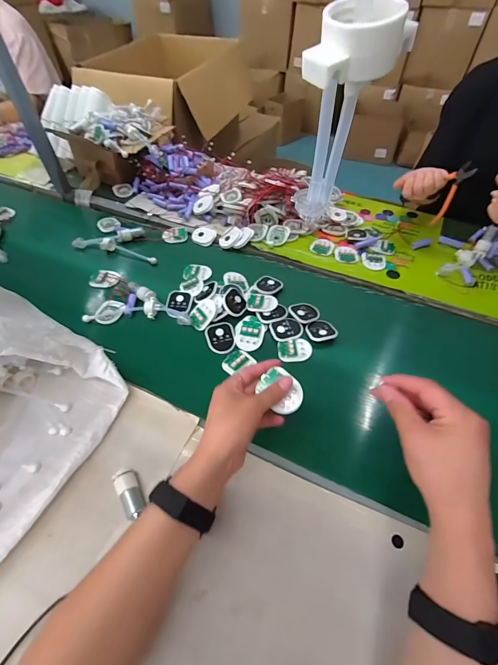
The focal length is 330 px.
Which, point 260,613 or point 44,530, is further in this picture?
point 44,530

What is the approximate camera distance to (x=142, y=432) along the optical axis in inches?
18.40

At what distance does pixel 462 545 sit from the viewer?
26.4 cm

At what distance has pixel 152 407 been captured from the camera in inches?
19.24

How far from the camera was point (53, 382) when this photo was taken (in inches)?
21.23

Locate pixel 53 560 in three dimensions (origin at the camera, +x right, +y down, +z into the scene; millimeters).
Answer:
(-229, 267, 387)

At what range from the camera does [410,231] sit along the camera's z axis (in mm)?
813

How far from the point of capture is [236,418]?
1.188ft

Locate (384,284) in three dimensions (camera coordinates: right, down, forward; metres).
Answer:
(0.283, -0.099, 0.687)

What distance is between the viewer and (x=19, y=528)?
38.7 cm

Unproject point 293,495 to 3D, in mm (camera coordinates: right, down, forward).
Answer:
(59, 213, 432)

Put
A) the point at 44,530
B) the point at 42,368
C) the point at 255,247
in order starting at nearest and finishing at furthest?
the point at 44,530
the point at 42,368
the point at 255,247

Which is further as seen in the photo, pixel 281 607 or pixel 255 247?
pixel 255 247

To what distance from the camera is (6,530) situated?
38.3cm

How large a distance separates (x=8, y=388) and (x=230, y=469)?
0.396m

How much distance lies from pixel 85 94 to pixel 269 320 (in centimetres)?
96.7

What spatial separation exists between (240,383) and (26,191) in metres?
1.053

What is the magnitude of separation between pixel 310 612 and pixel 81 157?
1.149m

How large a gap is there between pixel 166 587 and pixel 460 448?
11.86 inches

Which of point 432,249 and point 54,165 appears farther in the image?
point 54,165

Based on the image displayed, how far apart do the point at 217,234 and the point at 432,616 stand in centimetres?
74.6

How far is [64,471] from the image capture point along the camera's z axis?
1.398 ft

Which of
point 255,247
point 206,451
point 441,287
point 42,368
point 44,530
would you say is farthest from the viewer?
point 255,247
